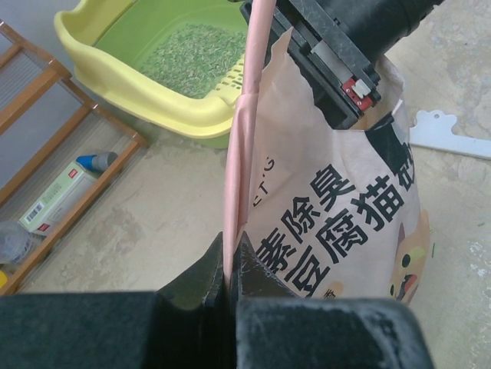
For a two-finger grasp, how wide is the white-green carton? Report lengths in cm. Just the number.
Answer: 4
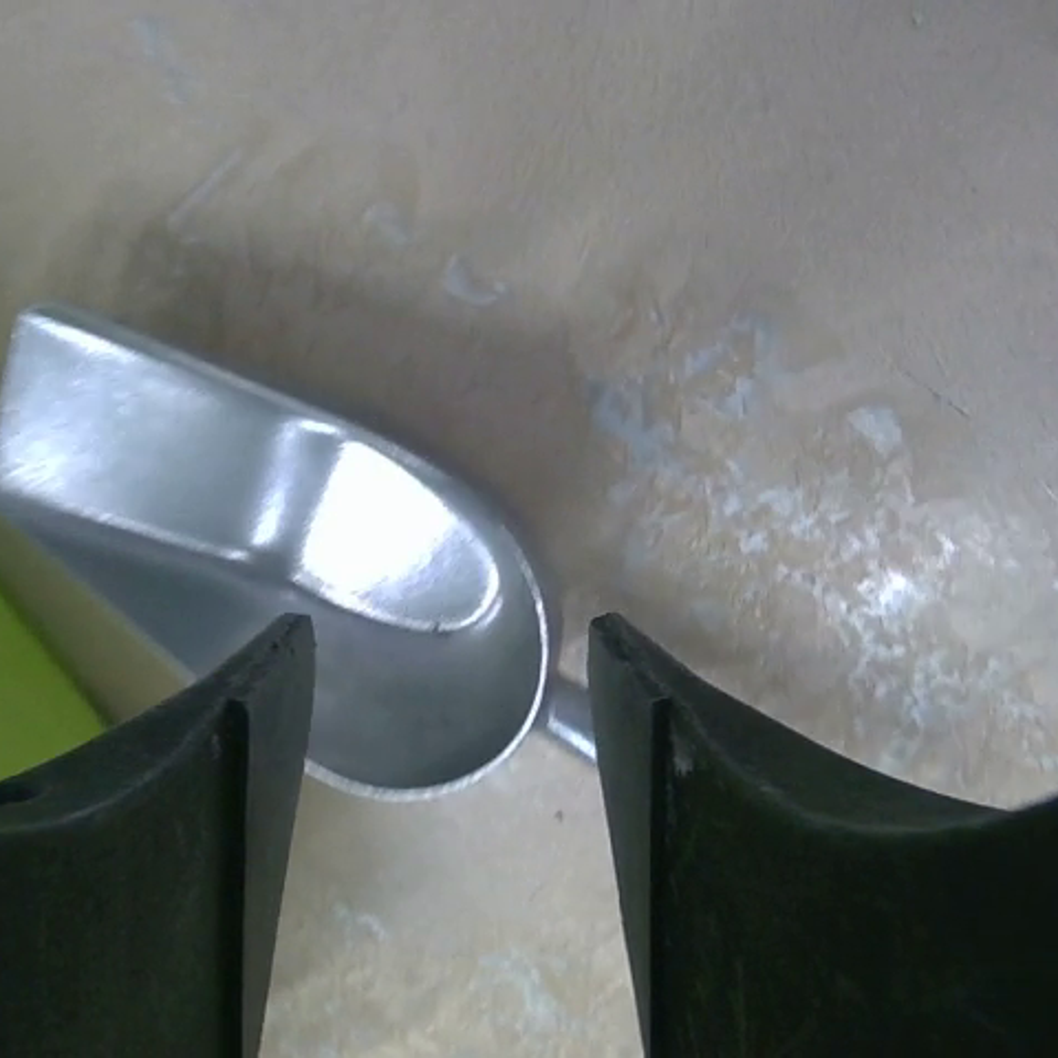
For a two-finger grasp, how wide is the scoop? Report lengths in cm. Just the number.
Answer: 7
